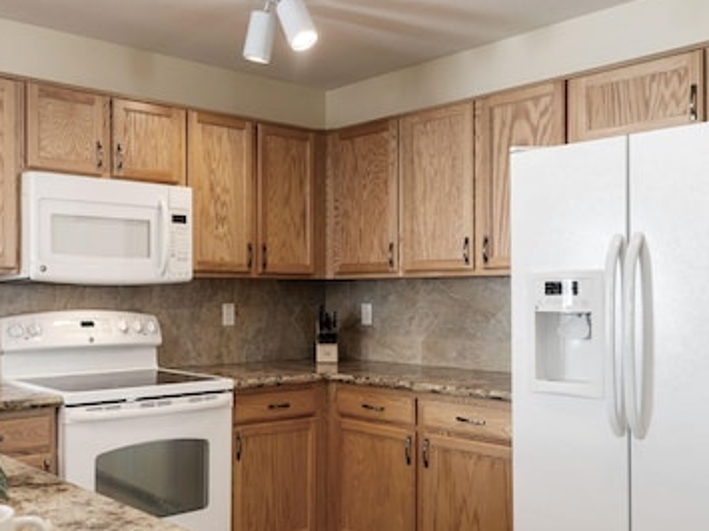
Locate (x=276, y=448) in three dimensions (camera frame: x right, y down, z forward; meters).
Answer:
(-0.35, 0.82, 3.39)

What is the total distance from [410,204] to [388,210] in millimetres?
137

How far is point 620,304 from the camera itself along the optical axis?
2.40m

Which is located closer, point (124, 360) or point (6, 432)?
point (6, 432)

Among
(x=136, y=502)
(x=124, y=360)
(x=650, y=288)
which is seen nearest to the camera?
(x=650, y=288)

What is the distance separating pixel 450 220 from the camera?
3.50m

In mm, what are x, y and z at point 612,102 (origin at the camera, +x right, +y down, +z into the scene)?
(955, -611, 3077)

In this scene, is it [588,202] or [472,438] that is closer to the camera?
[588,202]

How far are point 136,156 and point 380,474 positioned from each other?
175cm

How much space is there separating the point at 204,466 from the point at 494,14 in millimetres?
2214

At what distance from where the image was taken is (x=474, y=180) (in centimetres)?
343

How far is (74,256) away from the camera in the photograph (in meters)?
2.98

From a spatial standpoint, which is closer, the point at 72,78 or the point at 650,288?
the point at 650,288

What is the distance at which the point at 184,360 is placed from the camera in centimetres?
375

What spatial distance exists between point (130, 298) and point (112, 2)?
134cm

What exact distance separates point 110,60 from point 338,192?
1.32 meters

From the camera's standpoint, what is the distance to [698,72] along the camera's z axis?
289cm

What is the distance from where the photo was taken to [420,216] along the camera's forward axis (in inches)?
142

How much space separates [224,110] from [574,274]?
2084 mm

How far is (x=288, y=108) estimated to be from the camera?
13.8 ft

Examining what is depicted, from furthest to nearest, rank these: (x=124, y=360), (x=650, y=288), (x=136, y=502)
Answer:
(x=124, y=360), (x=136, y=502), (x=650, y=288)

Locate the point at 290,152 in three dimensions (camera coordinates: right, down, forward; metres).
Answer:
(-0.33, -0.58, 3.92)

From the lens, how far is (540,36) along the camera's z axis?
3.49 meters
